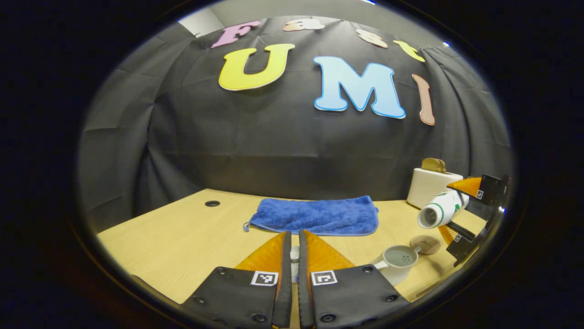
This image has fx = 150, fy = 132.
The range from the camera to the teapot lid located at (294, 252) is 9.9 centimetres.
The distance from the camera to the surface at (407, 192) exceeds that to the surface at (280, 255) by 40.1 centimetres.
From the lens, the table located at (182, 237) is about 21.9 centimetres away.
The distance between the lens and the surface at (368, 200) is 41.6 centimetres.
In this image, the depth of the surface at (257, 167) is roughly 55.2 centimetres.
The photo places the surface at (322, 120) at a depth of 49.7 centimetres.
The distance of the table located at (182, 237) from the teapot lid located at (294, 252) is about 30.0 centimetres.
